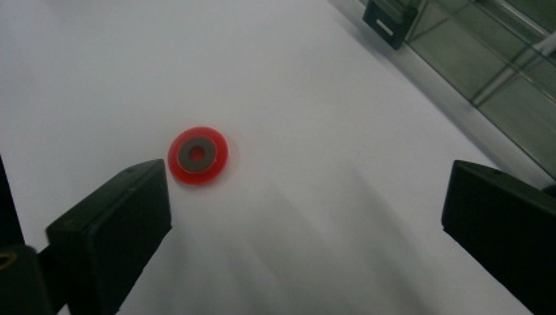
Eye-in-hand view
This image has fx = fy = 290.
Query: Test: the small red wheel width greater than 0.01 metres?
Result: Yes
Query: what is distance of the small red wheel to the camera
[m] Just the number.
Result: 0.133
